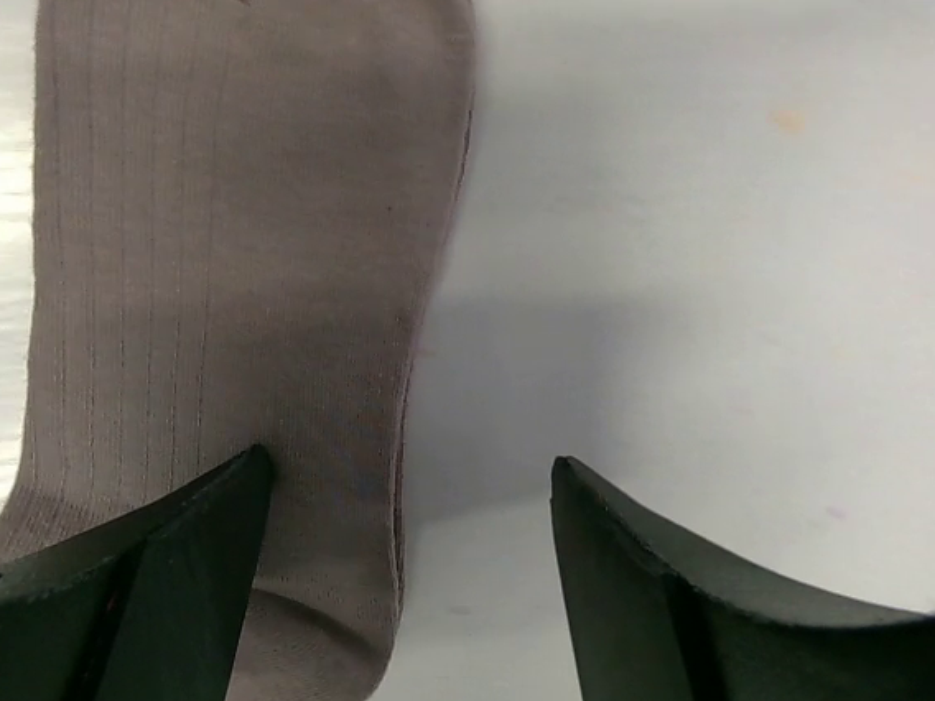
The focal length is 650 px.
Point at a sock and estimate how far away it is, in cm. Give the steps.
Location: (251, 152)
Edges: (32, 333), (405, 386)
Span in the image = √((405 − 32)² + (386 − 333)²) = 377 px
Physical span ≈ 7.9 cm
Depth = focal length × physical span / span in the image = 650 × 7.9 / 377 = 13.6 cm
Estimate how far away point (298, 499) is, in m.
0.15
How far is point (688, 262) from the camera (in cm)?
16.1
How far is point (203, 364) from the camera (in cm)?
14.0
